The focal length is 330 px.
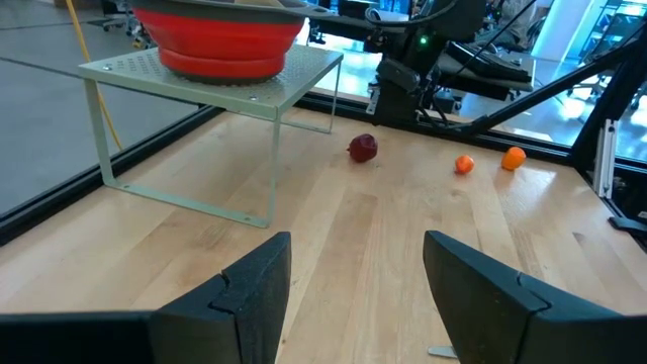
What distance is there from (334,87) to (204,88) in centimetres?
58.9

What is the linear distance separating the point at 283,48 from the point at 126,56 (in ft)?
0.644

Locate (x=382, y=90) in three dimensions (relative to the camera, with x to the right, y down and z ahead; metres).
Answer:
(0.080, -0.135, 0.463)

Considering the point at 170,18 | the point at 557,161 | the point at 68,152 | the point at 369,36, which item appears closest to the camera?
the point at 170,18

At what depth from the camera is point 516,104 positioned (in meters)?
0.631

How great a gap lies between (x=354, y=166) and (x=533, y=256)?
280mm

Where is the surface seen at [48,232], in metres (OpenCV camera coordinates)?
(-0.293, 0.049, 0.342)

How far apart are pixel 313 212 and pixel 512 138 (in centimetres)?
51.1

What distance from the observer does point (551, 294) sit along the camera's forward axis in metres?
0.064

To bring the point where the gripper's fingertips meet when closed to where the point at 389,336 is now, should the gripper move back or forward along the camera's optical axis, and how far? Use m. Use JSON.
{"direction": "forward", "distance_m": 0.180}

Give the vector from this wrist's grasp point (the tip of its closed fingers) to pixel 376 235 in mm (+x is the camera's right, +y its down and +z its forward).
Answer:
(52, 42, 293)

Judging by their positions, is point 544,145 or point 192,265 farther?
point 544,145

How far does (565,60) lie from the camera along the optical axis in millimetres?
4520

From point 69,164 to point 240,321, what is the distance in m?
2.320

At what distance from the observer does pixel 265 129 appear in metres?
0.616

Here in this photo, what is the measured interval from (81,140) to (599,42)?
19.226 ft

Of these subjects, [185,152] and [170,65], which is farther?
[185,152]

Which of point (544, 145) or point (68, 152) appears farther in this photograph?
point (68, 152)

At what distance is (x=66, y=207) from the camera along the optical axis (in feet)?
1.232

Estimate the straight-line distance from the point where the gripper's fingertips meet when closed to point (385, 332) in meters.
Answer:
0.218

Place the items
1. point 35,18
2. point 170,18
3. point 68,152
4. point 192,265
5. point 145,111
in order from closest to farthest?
point 170,18, point 192,265, point 68,152, point 145,111, point 35,18

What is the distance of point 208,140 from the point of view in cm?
55.5

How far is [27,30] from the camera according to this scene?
397.4 centimetres

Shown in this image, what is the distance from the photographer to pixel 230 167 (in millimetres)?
493

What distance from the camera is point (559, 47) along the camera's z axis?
4447mm

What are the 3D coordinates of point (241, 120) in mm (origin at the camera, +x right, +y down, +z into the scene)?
(-166, -126, 638)

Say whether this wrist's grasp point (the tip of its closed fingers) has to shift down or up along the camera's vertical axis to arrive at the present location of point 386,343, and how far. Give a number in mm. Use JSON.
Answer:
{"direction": "down", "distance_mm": 118}
